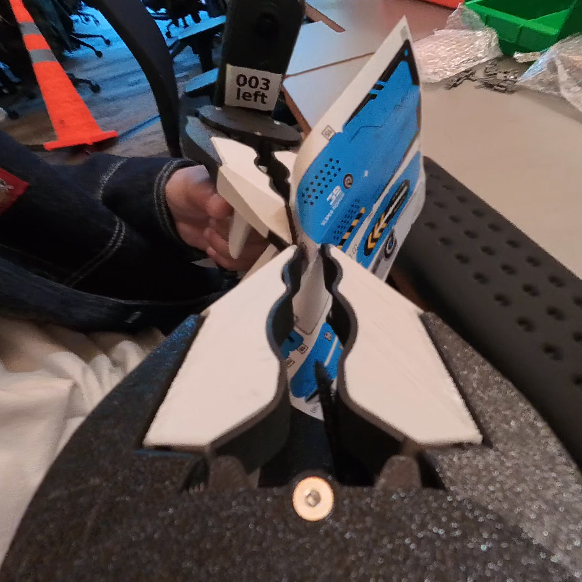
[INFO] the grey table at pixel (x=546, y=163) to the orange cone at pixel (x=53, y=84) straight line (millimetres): 2482
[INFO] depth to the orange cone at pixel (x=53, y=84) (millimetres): 1961
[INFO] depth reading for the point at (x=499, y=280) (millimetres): 226
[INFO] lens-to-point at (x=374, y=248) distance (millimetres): 178
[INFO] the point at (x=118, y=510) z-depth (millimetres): 57
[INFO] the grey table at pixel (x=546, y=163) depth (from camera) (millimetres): 326
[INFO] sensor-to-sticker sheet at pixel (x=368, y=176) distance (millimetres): 153
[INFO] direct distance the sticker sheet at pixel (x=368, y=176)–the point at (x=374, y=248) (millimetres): 40
